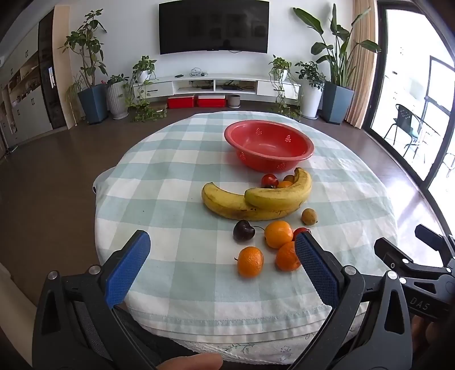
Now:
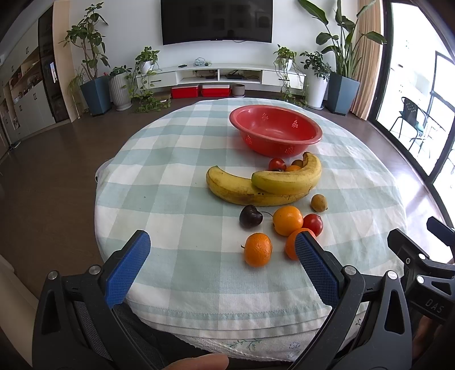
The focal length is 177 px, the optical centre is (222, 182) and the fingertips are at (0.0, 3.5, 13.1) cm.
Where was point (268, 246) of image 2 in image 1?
[259, 258]
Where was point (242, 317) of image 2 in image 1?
[236, 323]
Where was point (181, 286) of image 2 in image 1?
[179, 295]
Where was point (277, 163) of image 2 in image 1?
[270, 178]
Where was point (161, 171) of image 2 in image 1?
[158, 186]
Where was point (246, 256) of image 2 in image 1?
[239, 267]
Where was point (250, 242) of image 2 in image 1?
[243, 254]
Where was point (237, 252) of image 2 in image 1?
[231, 263]
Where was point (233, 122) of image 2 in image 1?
[227, 139]
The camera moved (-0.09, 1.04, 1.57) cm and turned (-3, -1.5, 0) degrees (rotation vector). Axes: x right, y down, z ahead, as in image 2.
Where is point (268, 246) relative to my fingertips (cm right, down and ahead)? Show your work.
Same point in image 1: (259, 258)
Lens distortion: small
Corrected for the turn = (259, 258) rotated by (3, 1.5, 0) degrees = (263, 248)
Parallax in x = 263 - 268 = -5 px, too small to triangulate
Estimated depth ≈ 17.7 cm
Right of the camera ≈ 5.0 cm
Down from the camera ≈ 6.8 cm
From the fingertips = (right, down, depth) - fingertips = (5.0, 6.8, 17.7) - (0.0, 3.5, 13.1) = (5.0, 3.3, 4.6) cm
Would the fingertips close on that exact spot? no
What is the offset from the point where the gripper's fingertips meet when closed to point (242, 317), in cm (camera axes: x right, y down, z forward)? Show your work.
Same point in image 1: (236, 323)
Lens distortion: too large to triangulate
Estimated depth ≈ 14.2 cm
Right of the camera ≈ 2.1 cm
Down from the camera ≈ 13.9 cm
From the fingertips = (right, down, depth) - fingertips = (2.1, 13.9, 14.2) - (0.0, 3.5, 13.1) = (2.1, 10.4, 1.1) cm
Would the fingertips close on that exact spot? no
